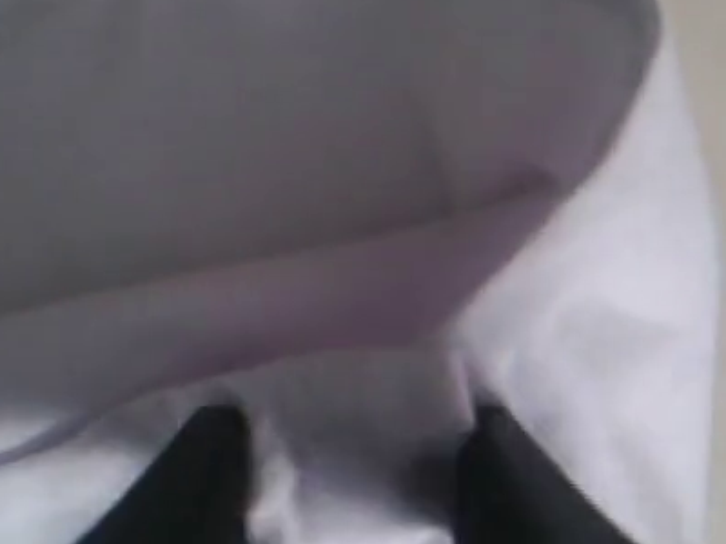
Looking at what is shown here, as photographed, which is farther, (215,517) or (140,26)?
(140,26)

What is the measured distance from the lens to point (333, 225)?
0.487ft

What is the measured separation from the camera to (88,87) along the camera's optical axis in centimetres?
14.3

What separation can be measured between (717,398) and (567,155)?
0.173 feet

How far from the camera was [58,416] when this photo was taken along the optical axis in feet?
0.429

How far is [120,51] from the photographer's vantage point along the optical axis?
5.64 inches

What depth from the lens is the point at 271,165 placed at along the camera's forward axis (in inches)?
5.82

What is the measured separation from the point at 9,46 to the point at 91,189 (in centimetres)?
2.6

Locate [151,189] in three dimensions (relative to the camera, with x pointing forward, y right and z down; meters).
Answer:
(0.146, -0.035, -0.014)

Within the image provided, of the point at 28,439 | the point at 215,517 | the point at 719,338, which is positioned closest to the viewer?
the point at 215,517

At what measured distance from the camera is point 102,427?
0.128 m

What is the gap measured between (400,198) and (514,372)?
40 millimetres

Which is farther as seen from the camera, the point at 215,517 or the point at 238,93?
the point at 238,93

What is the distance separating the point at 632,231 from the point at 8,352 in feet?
0.311

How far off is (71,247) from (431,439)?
6.8cm

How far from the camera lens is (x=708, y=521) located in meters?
0.156

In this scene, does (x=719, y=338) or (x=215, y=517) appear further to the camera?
(x=719, y=338)

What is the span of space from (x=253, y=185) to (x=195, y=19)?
0.029 meters

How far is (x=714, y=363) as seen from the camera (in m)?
0.151

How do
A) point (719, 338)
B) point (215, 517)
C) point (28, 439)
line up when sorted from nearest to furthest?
point (215, 517) → point (28, 439) → point (719, 338)

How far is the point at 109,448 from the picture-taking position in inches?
5.04

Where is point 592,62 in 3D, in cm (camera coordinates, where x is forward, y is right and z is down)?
(13.9, 3.6, -3.3)

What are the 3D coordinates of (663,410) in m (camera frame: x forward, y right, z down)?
(0.141, 0.046, 0.021)
